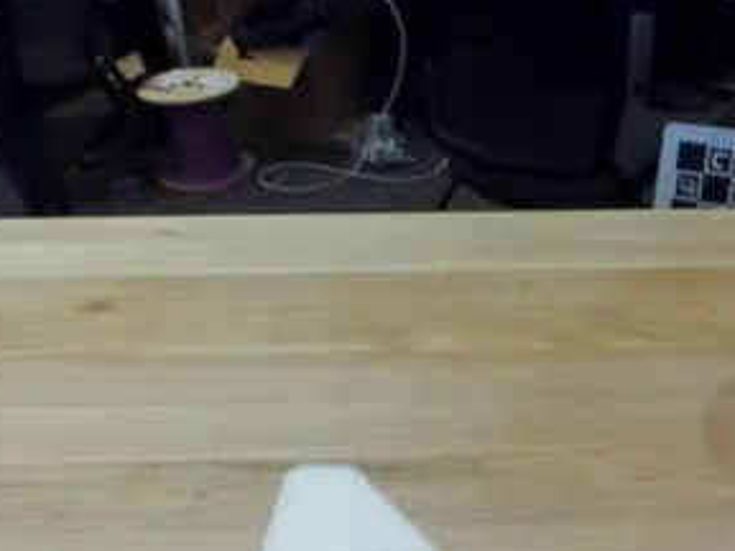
In the real scene, the spot at (19, 299) and the spot at (3, 539) are separated by 0.22 m, point to point.
For the spot at (320, 445) versus the spot at (177, 16), closer to the camera is the spot at (320, 445).
The camera is separated from the spot at (19, 299) by 0.61 m.
